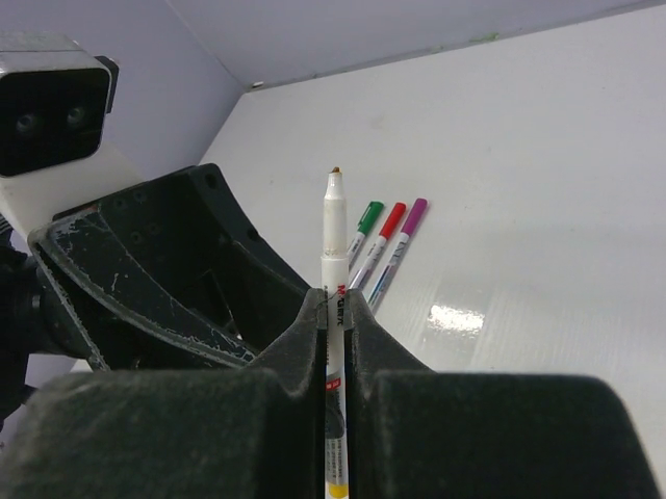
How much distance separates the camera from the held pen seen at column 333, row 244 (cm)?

14.3

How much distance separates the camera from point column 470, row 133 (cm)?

43.8

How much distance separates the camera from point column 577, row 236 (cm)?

32.4

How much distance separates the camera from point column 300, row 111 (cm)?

65.3

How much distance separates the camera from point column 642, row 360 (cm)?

26.1

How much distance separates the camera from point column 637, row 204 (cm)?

31.1

